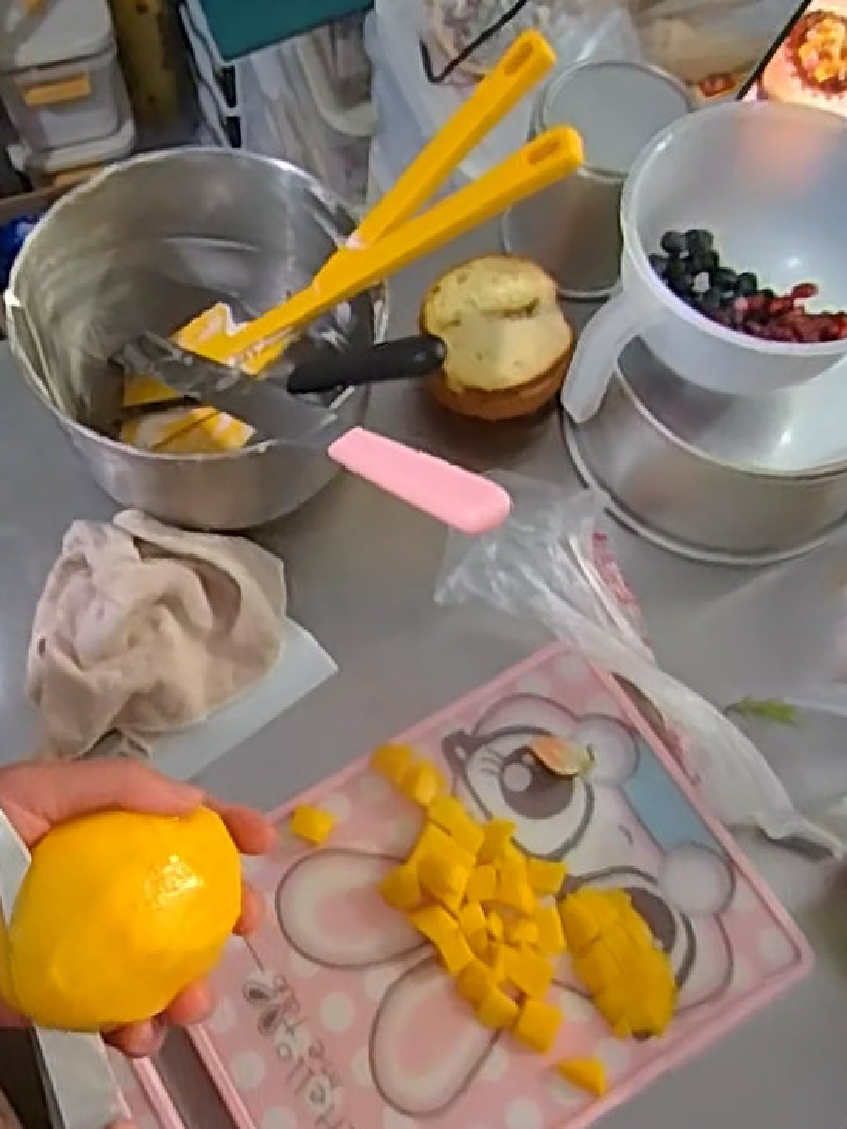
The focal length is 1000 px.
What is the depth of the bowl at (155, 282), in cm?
59.1
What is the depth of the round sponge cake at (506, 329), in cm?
64.1
